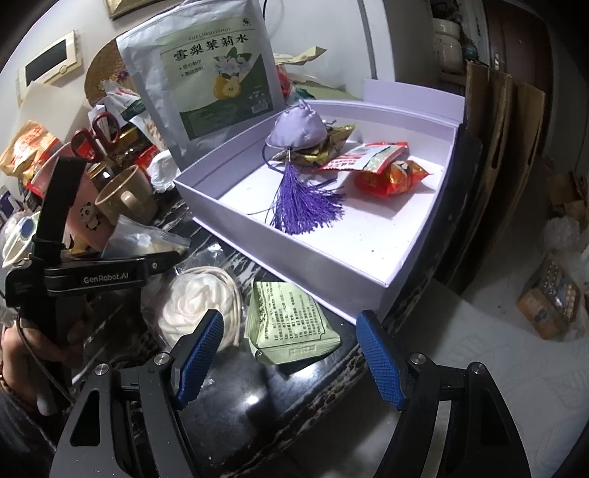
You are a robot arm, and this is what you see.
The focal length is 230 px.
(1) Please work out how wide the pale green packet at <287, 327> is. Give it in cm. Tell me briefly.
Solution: Somewhere near 5.2 cm.
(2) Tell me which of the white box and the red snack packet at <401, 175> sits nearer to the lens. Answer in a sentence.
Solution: The white box is nearer the lens.
